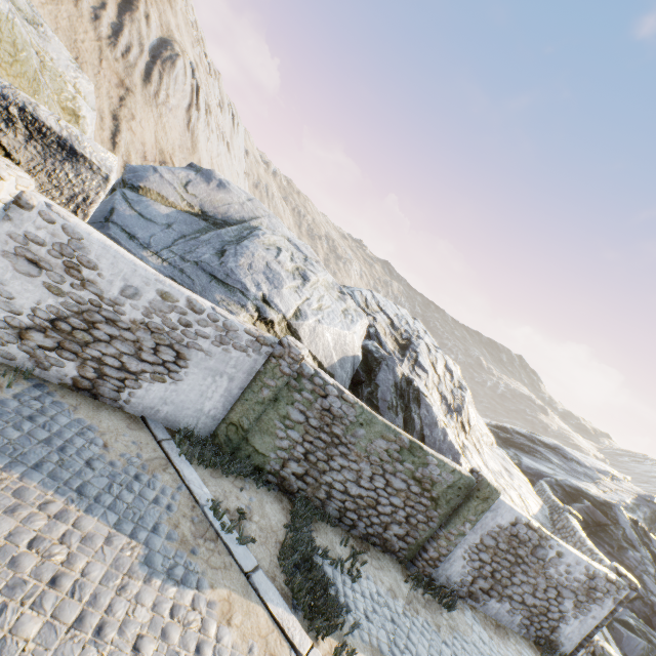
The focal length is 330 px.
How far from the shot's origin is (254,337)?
7.38 metres

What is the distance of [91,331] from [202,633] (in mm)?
5388

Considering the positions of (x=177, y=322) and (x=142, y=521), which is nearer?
(x=142, y=521)

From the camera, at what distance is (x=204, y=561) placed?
5.36m

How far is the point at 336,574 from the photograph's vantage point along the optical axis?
6.98 m

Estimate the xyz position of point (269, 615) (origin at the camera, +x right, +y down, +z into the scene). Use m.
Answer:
(-0.95, 4.62, 5.27)

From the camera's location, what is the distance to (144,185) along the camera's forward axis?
32.4 ft

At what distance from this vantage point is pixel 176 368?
713cm

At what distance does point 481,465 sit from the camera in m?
15.0

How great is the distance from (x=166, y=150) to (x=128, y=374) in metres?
25.5

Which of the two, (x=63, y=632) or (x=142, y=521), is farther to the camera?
(x=142, y=521)

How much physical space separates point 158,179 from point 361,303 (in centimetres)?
1016

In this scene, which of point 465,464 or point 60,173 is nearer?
point 60,173

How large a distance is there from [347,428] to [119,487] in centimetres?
472

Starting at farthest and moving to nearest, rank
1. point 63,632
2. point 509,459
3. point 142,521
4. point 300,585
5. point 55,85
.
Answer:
point 509,459 → point 55,85 → point 300,585 → point 142,521 → point 63,632

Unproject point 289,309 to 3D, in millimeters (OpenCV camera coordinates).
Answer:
(-1068, -527, 9109)

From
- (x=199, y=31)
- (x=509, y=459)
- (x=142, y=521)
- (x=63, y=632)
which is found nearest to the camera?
(x=63, y=632)

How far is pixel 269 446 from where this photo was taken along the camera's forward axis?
26.0 ft

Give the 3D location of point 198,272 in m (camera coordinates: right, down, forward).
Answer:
(-3.29, -1.42, 8.32)

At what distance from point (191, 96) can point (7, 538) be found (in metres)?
35.8

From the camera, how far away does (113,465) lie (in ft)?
19.0

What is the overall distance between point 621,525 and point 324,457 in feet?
63.8

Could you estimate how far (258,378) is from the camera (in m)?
7.61
